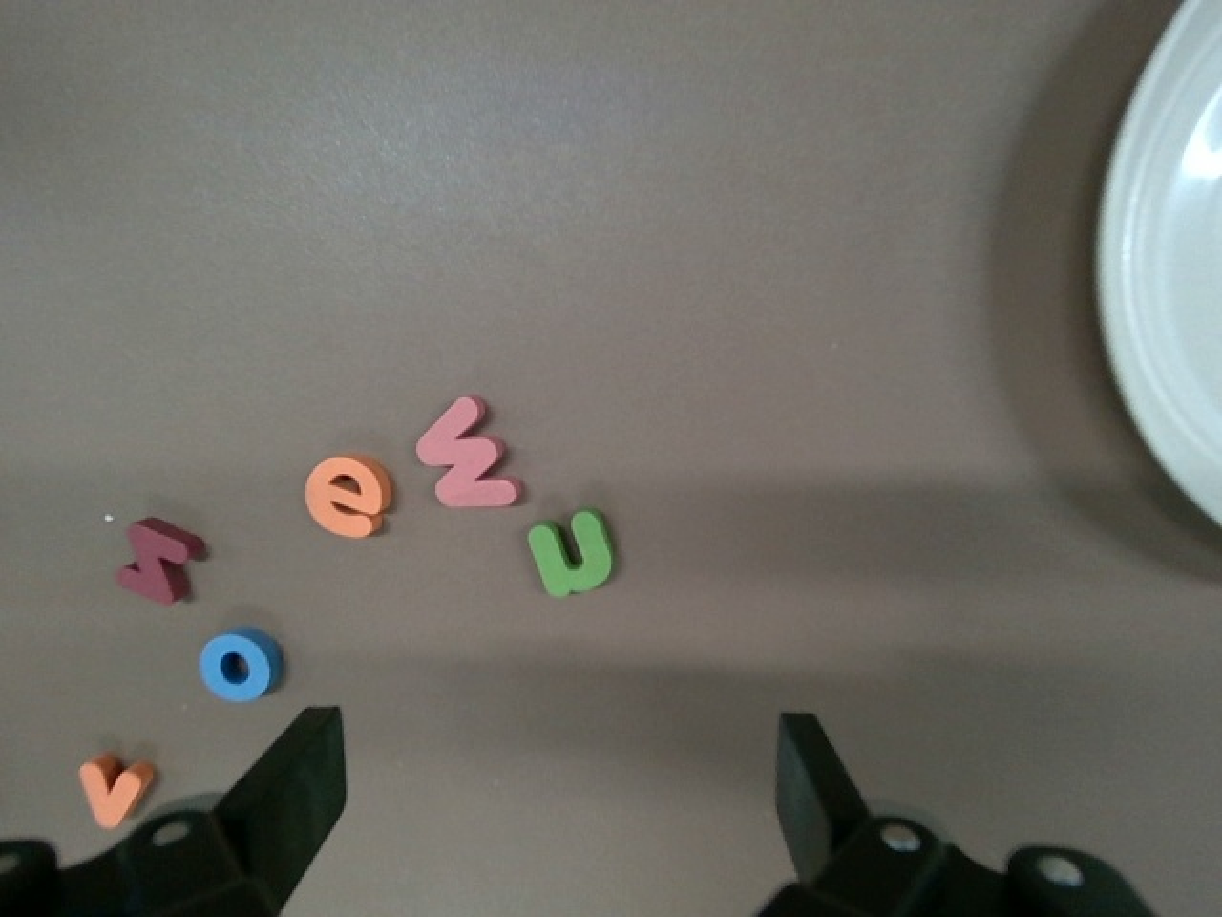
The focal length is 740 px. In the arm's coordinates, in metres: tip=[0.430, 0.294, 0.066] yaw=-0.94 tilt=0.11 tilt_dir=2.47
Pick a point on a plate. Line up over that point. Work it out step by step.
Plate: pixel (1159, 224)
Spot straight below the gripper: (605, 609)
Offset right in the image: about 0.153 m
Offset up in the image: about 0.115 m
Image right, in the arm's axes = (cos(yaw), sin(yaw)) = (cos(-0.94), sin(-0.94)) = (0.590, -0.808)
Image up, in the arm's axes = (-sin(yaw), cos(yaw)) = (0.808, 0.590)
Move = offset right * image right + offset up * image up = 0.153 * (0.590, -0.808) + 0.115 * (0.808, 0.590) = (0.183, -0.056) m
Goal = tip + move = (0.430, 0.294) + (0.183, -0.056) = (0.613, 0.238) m
Length of the move = sqrt(0.183^2 + (-0.056)^2) = 0.191 m
Lined up before moving (within 0.02 m)? 0.191 >= 0.02, so no
